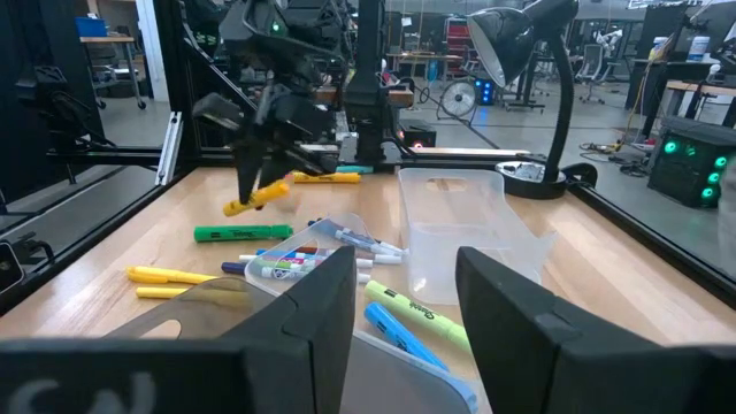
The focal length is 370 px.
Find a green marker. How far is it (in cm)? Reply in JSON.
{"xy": [219, 234], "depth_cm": 48.0}
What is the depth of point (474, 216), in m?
0.55
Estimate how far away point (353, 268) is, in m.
0.10
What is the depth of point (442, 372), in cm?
20.1
